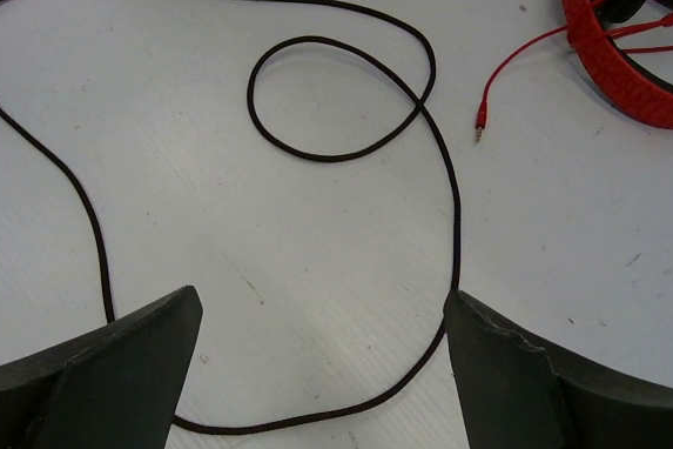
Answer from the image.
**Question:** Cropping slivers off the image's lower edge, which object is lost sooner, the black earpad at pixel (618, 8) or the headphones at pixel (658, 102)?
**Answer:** the headphones

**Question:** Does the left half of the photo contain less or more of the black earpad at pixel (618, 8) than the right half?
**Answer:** less

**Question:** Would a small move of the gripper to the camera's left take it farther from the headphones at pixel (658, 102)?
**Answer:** yes

